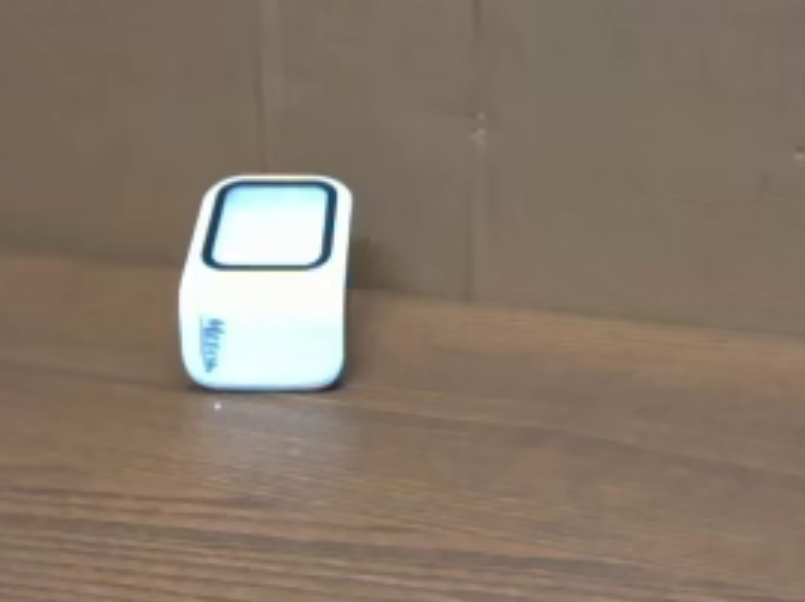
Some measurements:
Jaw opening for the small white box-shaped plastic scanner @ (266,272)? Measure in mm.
The real width of the small white box-shaped plastic scanner @ (266,272) is roughly 87 millimetres.
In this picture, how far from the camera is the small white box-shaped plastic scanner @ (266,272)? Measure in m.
The small white box-shaped plastic scanner @ (266,272) appears at a camera distance of 0.524 metres.
